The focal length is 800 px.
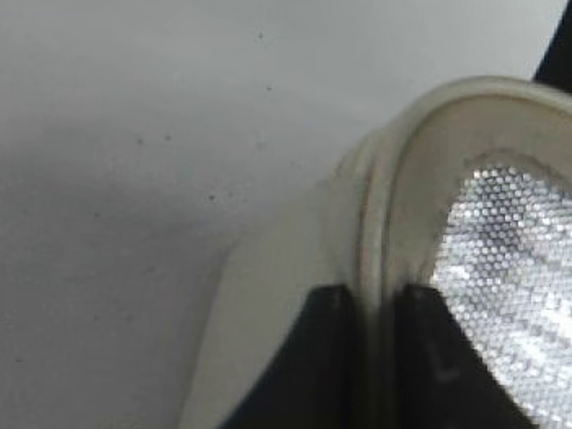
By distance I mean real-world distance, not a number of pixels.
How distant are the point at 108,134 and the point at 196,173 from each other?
0.031 m

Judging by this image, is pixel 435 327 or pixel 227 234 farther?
pixel 227 234

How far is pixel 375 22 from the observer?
0.291 m

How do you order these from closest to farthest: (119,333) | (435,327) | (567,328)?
(435,327) → (567,328) → (119,333)

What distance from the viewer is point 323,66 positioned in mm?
285

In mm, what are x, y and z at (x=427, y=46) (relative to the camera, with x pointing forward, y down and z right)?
(293, -63, 53)

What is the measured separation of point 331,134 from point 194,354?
8.6 centimetres

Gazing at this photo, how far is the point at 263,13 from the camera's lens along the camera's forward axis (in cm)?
28.4

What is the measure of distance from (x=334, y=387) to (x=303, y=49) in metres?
0.208

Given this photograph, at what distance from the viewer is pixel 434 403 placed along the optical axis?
87 millimetres

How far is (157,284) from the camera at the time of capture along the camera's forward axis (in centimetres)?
26.2

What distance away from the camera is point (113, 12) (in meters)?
0.275

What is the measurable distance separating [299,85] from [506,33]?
0.281 ft

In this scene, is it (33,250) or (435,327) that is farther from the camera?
(33,250)

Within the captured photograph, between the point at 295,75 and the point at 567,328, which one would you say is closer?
the point at 567,328

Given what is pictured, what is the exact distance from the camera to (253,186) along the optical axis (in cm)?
27.3

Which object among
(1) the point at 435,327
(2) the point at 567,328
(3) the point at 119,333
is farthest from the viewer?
(3) the point at 119,333

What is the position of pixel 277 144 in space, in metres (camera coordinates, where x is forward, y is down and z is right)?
(0.277, -0.024, -0.003)

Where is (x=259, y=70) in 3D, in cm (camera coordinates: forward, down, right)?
(28.0, -5.0, -0.9)

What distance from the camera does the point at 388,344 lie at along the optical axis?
11.0cm

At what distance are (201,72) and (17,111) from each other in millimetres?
60

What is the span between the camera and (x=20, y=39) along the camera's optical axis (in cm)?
26.9

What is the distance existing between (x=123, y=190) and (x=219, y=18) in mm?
69
